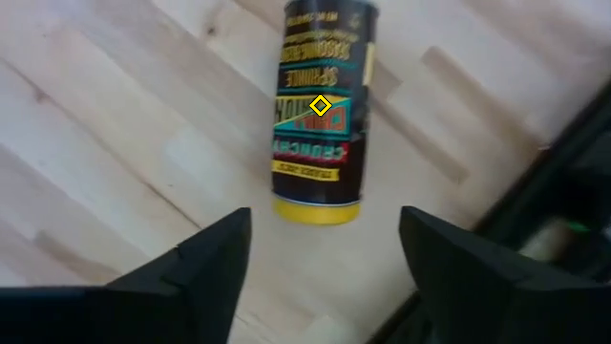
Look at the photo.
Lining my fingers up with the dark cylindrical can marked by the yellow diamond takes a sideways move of 0.003 meters left.
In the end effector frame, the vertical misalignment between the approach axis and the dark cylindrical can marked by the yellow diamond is 0.033 meters up.
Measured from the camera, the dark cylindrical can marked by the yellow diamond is 0.149 meters away.
